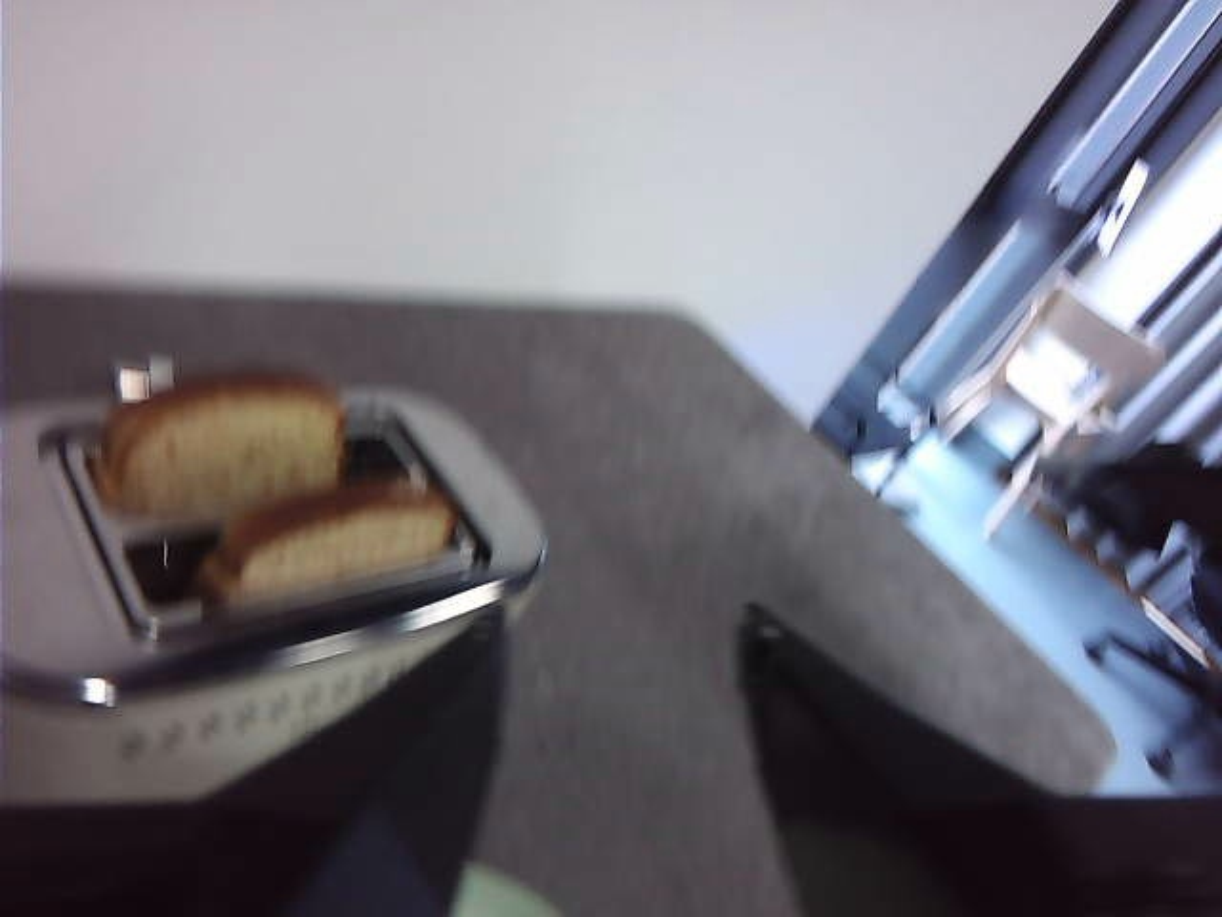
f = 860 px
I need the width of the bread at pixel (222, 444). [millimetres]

About 62mm, judging by the image.

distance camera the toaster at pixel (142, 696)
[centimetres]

Looks like 30.3cm.

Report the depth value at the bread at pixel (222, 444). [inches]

15.0in or so.

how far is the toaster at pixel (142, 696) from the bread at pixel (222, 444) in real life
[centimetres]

Estimated: 11.9cm.

